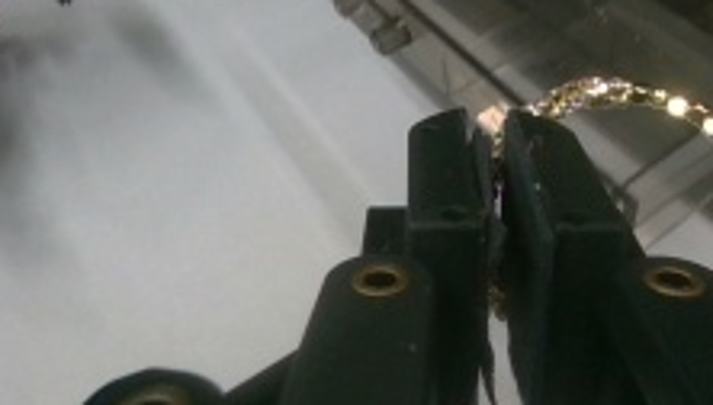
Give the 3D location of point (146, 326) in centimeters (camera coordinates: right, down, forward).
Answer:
(-7.8, 4.6, 27.6)

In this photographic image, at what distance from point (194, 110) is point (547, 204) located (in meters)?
0.28

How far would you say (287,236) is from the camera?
0.29m

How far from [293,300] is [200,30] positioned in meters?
0.17

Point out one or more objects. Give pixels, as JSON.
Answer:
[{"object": "gold bracelet", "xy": [679, 107]}]

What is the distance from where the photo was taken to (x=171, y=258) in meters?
0.29

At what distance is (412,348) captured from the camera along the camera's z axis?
6.2 centimetres

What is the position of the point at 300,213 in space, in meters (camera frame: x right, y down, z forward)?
(-0.023, 0.004, 0.294)

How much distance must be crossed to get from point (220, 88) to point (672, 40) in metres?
0.21

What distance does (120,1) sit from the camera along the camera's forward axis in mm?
400

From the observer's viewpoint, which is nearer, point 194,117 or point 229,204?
point 229,204

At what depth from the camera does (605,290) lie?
0.07 metres

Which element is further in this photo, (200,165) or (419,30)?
(200,165)

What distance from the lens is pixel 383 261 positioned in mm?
74

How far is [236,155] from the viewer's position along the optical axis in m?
0.32

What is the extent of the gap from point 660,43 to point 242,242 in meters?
0.18

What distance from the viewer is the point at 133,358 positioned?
0.27 m

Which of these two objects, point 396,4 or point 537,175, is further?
point 396,4
